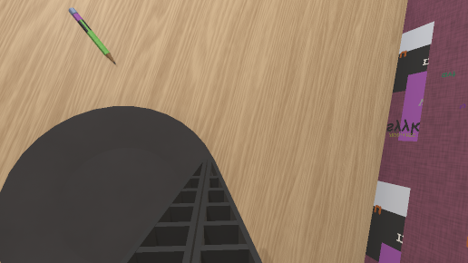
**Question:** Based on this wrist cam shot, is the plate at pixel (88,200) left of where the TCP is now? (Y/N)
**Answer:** Y

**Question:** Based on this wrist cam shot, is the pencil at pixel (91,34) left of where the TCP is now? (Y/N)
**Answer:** Y

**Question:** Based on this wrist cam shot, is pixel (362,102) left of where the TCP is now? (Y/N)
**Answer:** N

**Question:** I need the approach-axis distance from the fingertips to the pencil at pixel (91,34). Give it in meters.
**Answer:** 0.208 m

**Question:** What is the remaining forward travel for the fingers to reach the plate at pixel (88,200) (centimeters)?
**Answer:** 13.8 cm

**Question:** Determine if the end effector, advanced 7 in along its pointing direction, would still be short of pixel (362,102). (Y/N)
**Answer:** Y

